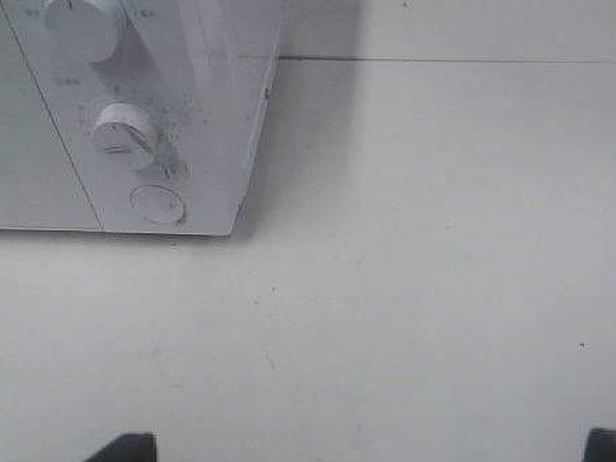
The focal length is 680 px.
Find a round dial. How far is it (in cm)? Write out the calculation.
Pixel: (126, 130)
Endpoints: (118, 162), (136, 106)
Apparent size = √((136 - 118)² + (162 - 106)²) = 59 px
Real size ≈ 3.5 cm
Distance = focal length · real size / apparent size = 680 · 3.5 / 59 = 40.3 cm
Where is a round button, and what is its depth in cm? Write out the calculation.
Pixel: (87, 28)
Endpoints: (50, 31), (124, 31)
Apparent size = 124 - 50 = 74 px
Real size ≈ 3.6 cm
Distance = focal length · real size / apparent size = 680 · 3.6 / 74 = 33.1 cm
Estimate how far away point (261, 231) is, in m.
0.509
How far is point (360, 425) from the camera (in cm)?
41.2
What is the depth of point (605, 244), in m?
0.504
